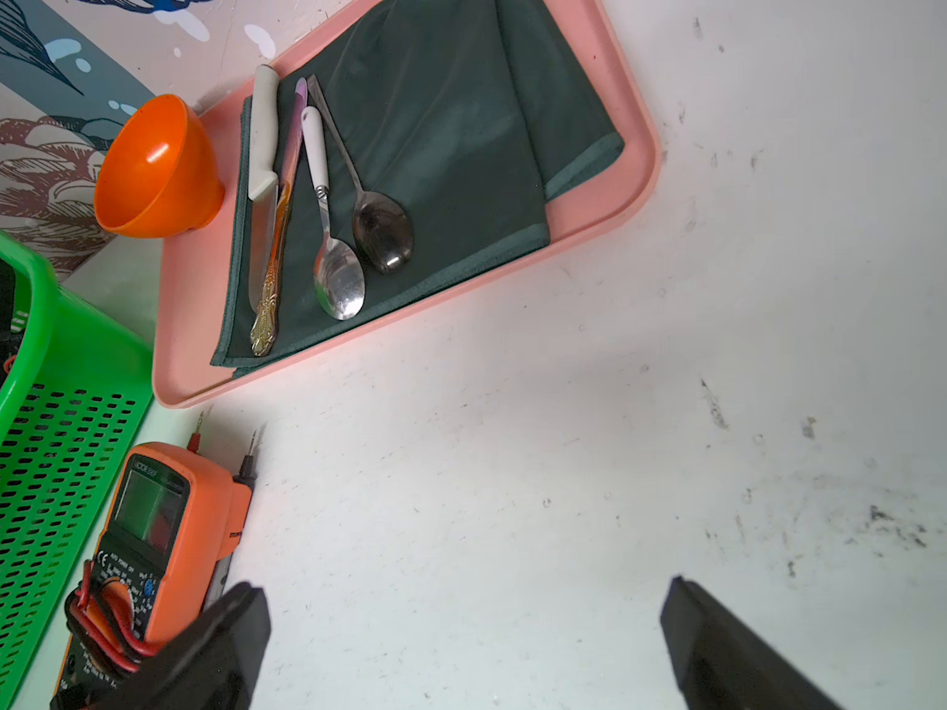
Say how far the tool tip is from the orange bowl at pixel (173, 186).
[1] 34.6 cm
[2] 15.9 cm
1
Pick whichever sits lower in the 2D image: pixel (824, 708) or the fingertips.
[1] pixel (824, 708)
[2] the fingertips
1
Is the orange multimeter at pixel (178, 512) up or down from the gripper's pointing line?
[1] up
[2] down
2
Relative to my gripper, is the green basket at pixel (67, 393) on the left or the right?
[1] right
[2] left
2
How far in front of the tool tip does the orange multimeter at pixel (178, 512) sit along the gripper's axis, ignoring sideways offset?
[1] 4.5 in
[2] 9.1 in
1
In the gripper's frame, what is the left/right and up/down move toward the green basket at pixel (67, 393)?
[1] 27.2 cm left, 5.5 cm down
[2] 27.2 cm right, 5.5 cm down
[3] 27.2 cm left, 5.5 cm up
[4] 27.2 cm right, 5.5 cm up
1
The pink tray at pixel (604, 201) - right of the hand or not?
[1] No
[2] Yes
2
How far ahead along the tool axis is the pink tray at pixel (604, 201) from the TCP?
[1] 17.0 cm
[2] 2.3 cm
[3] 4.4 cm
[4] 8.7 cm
1
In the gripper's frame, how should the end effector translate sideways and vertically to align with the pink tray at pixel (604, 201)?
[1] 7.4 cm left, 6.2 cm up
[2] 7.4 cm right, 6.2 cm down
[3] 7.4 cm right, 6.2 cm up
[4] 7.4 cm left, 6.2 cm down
3
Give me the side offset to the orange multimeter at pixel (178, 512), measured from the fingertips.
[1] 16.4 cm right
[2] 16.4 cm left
2
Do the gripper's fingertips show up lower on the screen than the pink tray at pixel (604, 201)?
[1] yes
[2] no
1
